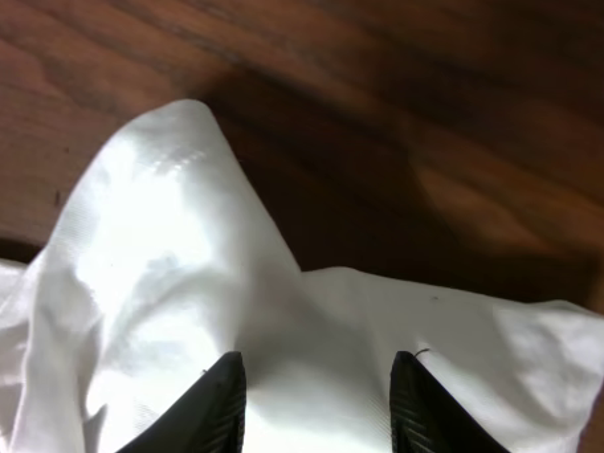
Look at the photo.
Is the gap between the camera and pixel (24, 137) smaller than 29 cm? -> Yes
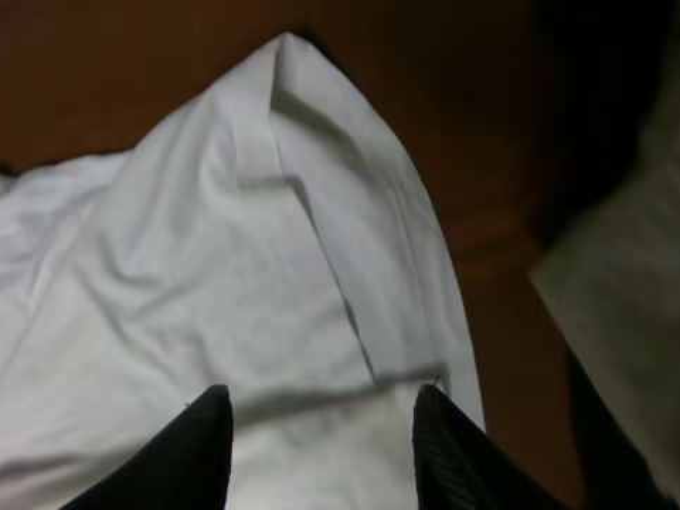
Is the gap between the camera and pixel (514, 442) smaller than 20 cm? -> No
